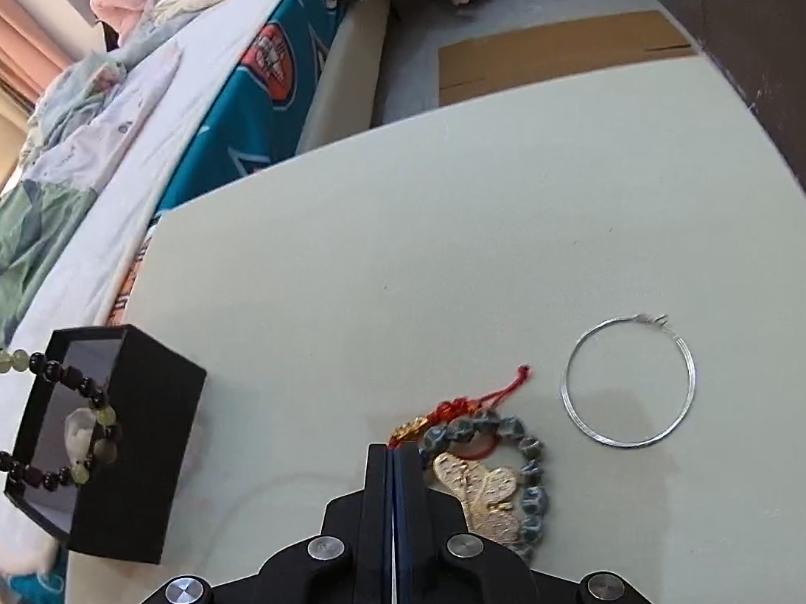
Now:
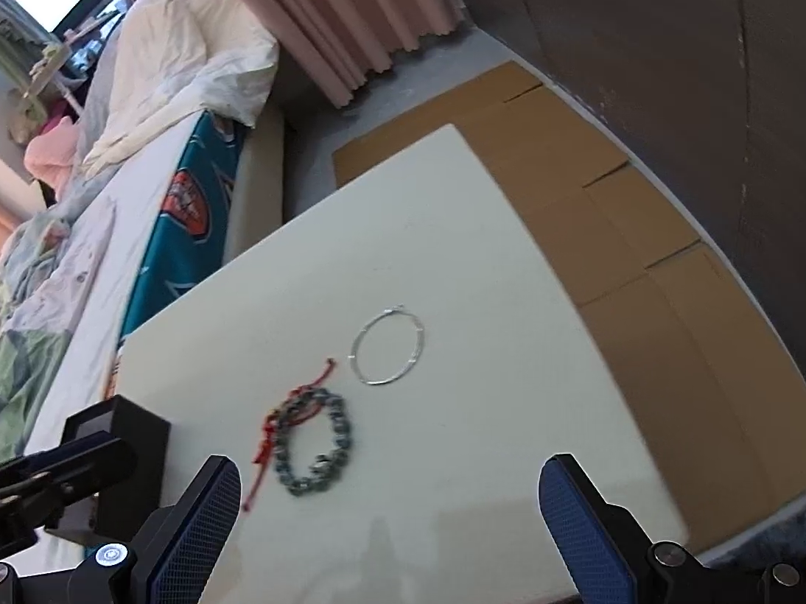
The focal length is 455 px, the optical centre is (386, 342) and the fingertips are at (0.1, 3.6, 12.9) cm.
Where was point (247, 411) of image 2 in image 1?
[350, 398]
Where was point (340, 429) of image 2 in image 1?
[536, 509]
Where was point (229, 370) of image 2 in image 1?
[318, 310]
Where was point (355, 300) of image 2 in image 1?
[576, 272]
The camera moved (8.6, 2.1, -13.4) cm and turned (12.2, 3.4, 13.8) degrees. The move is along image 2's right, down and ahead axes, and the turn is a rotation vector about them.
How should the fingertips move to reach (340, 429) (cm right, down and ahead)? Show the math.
Match in image 1: (536, 509)
Lens distortion: significant, but it mostly cancels in the depth
Without the rotation = (536, 509) rotated by (-12.2, -3.4, -13.8) degrees = (570, 581)
Disparity in x = 570 - 340 = 230 px
Pixels from centre = 570 - 386 = 184 px
Depth = (focal length * move right - pixels from centre * move ahead) / disparity = (455 * 8.6 - 184 * (-13.4)) / 230 = (3913 - (-2465.6)) / 230 = 6378.6 / 230 = 27.7 cm
Right of the camera = (x - centre x) * depth / focal length = (340 - 386) * 27.7 / 455 = -2.8 cm
Down from the camera = (y - centre y) * depth / focal length = (429 - 342) * 27.7 / 455 = 5.3 cm
From the fingertips = (right, down, depth) - fingertips = (-2.8, 5.3, 27.7) - (0.1, 3.6, 12.9) = (-2.9, 1.7, 14.8) cm
Between the fingers? no
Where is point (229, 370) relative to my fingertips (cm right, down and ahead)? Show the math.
Match in image 1: (318, 310)
Lens distortion: too large to triangulate
Estimated depth ~ 35.7 cm
Right of the camera ~ -12.9 cm
Down from the camera ~ 2.3 cm
From the fingertips = (right, down, depth) - fingertips = (-12.9, 2.3, 35.7) - (0.1, 3.6, 12.9) = (-13.0, -1.3, 22.8) cm
Between the fingers? no
